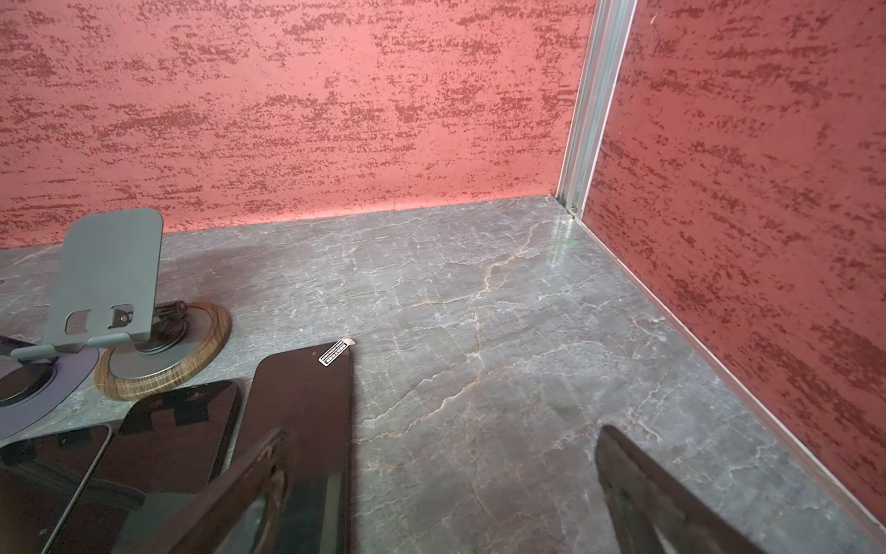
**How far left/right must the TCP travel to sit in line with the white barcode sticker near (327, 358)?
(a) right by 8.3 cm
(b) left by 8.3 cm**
b

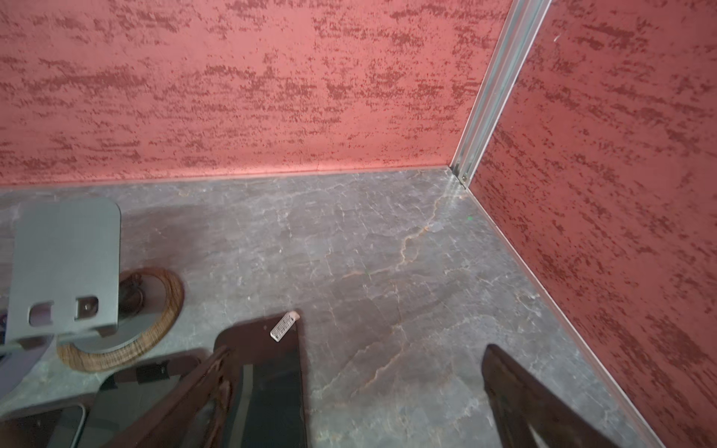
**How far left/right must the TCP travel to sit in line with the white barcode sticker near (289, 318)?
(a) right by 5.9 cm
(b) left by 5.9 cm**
b

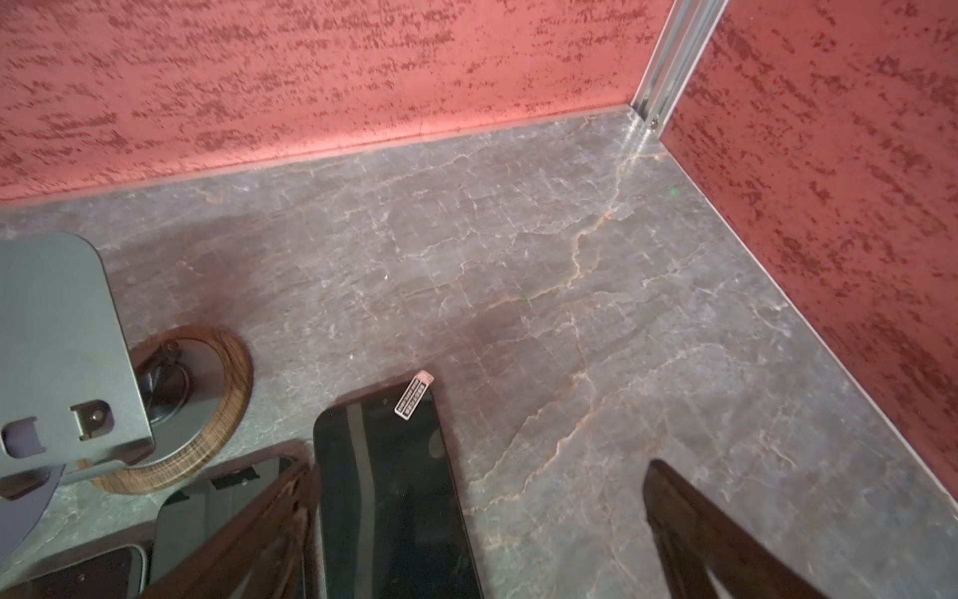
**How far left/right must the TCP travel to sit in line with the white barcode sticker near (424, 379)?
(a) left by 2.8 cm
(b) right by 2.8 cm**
a

